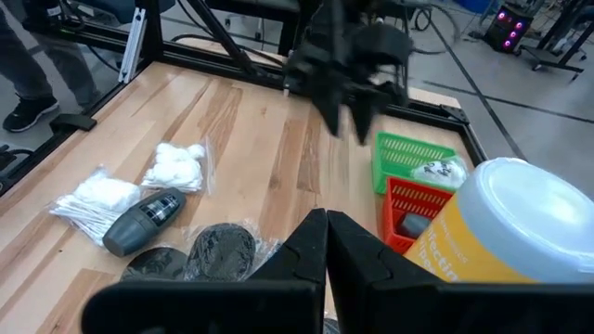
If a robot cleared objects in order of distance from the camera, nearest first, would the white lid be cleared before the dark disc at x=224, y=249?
yes

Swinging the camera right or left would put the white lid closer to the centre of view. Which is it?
right

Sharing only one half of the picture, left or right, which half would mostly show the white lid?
right

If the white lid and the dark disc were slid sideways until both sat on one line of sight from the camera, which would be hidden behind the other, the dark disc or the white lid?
the dark disc

